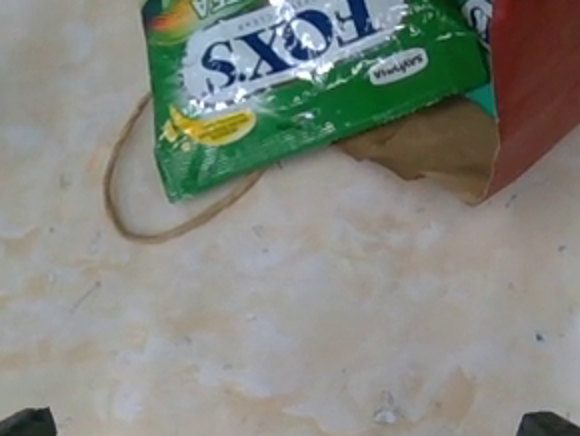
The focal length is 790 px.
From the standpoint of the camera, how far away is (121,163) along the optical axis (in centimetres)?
36.9

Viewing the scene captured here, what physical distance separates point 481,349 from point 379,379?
0.04 m

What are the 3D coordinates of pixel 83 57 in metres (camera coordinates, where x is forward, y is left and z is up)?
(0.400, 0.102, 0.078)

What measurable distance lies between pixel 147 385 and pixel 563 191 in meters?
0.18

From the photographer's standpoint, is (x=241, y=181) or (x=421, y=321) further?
(x=241, y=181)

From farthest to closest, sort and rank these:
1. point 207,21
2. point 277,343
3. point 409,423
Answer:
point 207,21, point 277,343, point 409,423

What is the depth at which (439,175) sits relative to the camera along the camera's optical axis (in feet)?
0.98

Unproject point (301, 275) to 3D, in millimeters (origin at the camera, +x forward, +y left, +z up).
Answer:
(320, -5, -24)

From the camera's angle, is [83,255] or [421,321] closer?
[421,321]

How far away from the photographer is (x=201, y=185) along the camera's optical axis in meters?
0.34

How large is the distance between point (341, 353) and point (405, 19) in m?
0.13

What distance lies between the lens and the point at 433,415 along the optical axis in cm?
28.3

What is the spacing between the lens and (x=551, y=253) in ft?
0.96

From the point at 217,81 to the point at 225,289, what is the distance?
0.09 meters

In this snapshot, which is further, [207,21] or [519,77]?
[207,21]

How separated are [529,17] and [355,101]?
0.13 meters

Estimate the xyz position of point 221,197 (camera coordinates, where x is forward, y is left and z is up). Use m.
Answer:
(0.345, 0.030, 0.008)

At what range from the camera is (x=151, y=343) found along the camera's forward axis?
1.079ft

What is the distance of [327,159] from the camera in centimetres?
33.7

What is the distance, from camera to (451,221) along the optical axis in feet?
1.01

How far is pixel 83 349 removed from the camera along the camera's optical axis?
338mm

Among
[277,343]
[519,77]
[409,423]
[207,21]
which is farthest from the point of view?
[207,21]

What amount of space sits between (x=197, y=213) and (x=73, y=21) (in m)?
0.14
